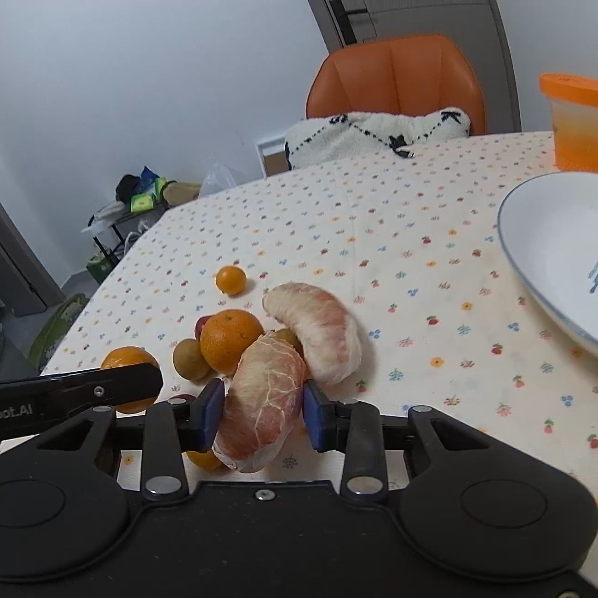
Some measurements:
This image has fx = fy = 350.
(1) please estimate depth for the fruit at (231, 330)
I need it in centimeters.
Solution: 20.9 centimeters
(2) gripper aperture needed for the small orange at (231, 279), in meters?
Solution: 0.027 meters
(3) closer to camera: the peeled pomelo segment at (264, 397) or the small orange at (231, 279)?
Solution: the peeled pomelo segment
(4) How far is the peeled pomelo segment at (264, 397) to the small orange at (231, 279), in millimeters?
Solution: 167 millimeters
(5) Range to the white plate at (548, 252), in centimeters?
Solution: 18.1 centimeters
